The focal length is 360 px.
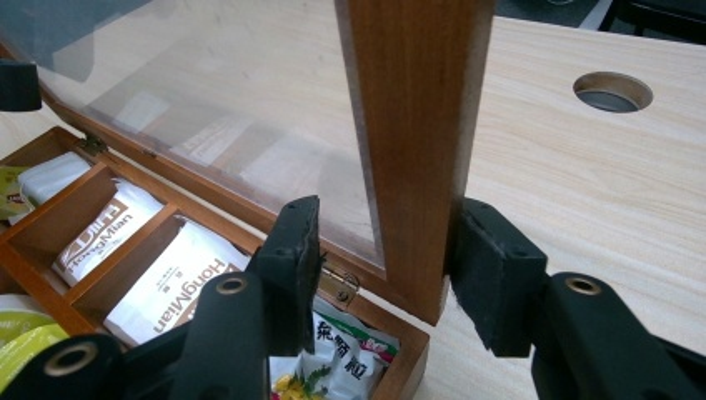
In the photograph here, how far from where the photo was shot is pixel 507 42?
317mm

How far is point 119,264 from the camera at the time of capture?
155 millimetres

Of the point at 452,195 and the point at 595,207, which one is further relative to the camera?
the point at 595,207

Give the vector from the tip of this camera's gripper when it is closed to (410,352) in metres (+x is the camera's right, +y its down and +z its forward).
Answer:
(0.010, 0.043, 0.004)

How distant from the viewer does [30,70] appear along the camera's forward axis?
0.172 meters

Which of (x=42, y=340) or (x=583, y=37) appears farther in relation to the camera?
(x=583, y=37)

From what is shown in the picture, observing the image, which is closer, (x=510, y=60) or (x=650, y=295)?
(x=650, y=295)

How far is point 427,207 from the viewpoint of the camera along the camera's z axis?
2.73 inches

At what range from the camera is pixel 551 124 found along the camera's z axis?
247 mm

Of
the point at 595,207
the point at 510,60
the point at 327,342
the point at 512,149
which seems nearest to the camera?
the point at 327,342

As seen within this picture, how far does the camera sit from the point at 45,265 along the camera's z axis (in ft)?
0.593

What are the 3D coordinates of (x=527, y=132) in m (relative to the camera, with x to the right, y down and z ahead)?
(0.119, -0.045, 0.245)

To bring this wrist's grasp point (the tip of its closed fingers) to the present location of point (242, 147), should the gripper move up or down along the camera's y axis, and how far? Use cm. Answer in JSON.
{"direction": "up", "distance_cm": 2.1}

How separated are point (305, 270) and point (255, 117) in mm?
37

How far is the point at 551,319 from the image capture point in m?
0.064

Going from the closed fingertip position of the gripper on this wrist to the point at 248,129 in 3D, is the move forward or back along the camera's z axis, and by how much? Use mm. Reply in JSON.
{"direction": "back", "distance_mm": 23}

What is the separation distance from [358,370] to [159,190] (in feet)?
0.423

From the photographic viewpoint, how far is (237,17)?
0.063 metres

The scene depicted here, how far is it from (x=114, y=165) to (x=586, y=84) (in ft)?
1.089

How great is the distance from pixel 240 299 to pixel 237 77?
4.5 cm

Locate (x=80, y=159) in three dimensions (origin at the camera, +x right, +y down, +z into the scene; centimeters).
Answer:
(-16.4, -2.4, 21.7)

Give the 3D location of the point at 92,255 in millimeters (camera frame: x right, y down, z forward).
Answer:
(-128, 28, 177)

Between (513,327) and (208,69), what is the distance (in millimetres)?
84

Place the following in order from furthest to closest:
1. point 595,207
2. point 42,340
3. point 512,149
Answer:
point 512,149 > point 595,207 > point 42,340

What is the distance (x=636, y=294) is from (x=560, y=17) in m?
1.698

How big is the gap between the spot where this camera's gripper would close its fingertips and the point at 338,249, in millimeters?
17

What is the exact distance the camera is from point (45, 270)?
0.171 metres
